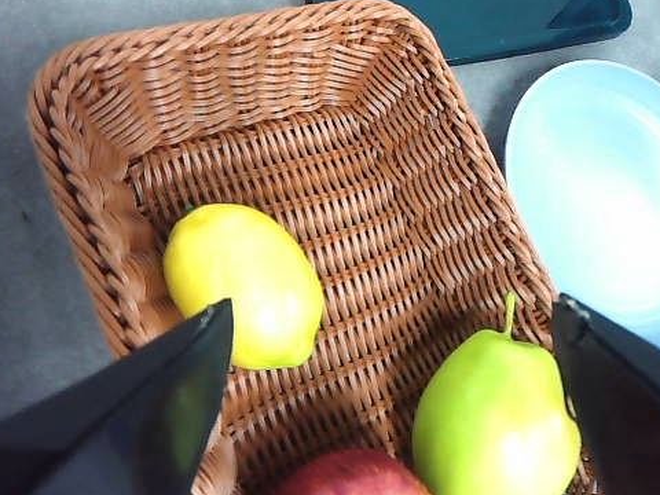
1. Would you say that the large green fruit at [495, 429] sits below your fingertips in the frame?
yes
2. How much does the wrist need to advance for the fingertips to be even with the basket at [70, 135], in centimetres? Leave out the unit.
12.4
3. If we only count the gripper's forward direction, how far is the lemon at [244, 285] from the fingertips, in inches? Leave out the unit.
4.3
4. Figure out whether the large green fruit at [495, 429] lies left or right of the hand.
right
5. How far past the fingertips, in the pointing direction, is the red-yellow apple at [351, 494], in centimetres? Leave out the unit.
6.5
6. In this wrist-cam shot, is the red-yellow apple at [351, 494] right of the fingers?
no
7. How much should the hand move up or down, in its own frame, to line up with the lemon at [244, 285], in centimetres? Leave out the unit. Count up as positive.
-5.3
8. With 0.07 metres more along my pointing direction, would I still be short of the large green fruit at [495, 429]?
yes
